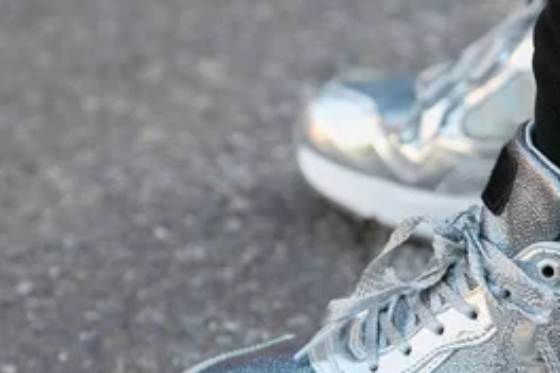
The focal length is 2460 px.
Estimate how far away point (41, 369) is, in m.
1.10
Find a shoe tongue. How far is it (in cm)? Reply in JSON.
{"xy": [525, 198], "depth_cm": 91.6}
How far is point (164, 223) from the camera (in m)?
1.23
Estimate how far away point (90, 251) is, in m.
1.20
